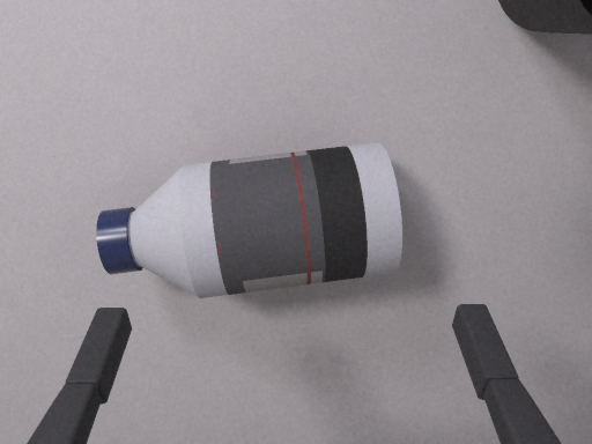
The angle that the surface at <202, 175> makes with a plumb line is 18°.
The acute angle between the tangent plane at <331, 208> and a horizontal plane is 26°.
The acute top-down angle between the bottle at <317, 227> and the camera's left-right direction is 6°.
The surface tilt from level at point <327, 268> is 28°.
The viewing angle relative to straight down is 21°.
